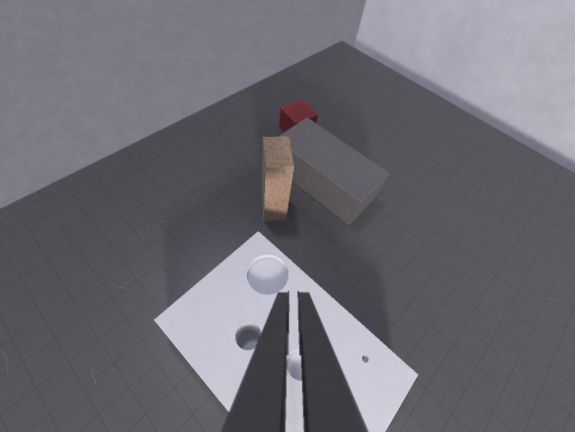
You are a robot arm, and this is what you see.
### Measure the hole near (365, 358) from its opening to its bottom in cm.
0.5

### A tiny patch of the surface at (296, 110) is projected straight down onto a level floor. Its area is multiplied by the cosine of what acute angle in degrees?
0

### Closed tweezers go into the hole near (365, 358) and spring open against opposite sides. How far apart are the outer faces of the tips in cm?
0.5

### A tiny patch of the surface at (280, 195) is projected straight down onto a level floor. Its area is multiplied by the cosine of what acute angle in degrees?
90

